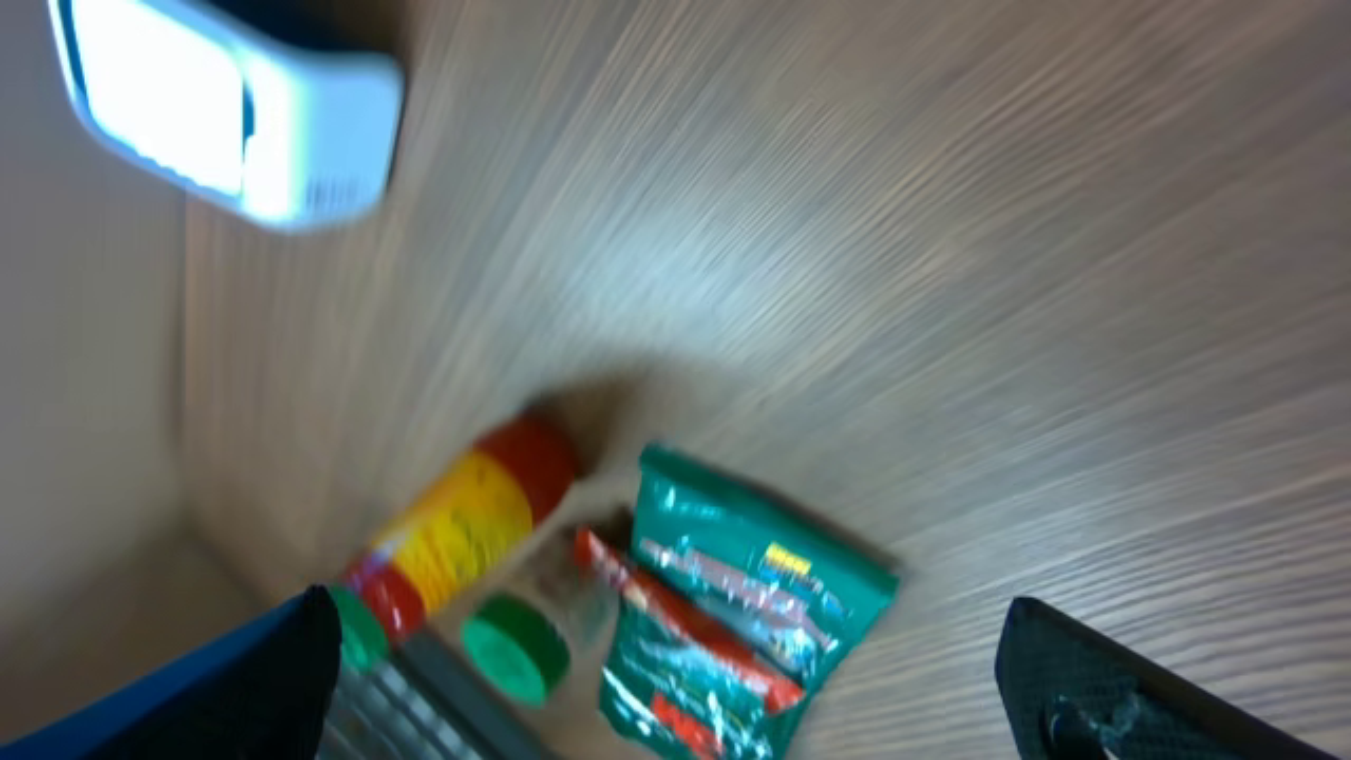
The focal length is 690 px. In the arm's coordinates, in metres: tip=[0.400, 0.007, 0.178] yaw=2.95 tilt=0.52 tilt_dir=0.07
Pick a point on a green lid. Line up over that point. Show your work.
Green lid: pixel (514, 642)
Going straight down, the gripper lands at: (940, 224)
Error right in the picture ≈ -0.163 m
Error up in the picture ≈ -0.242 m
Picture right, in the arm's axes = (cos(yaw), sin(yaw)) = (cos(2.95), sin(2.95)) = (-0.982, 0.190)
Picture up, in the arm's axes = (-sin(yaw), cos(yaw)) = (-0.190, -0.982)
Move = error right · picture right + error up · picture up = -0.163 · (-0.982, 0.190) + (-0.242) · (-0.190, -0.982) = (0.206, 0.207) m
Goal = tip + move = (0.400, 0.007) + (0.206, 0.207) = (0.606, 0.214) m
Length of the move = √(0.206² + 0.207²) = 0.292 m
Lined up before the move (within 0.02 m)? 0.292 ≥ 0.02, so no
